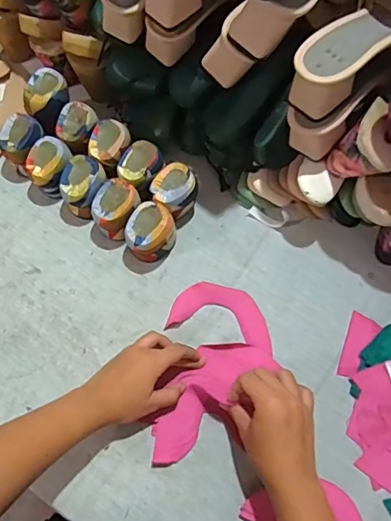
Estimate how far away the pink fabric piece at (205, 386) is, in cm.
54.6
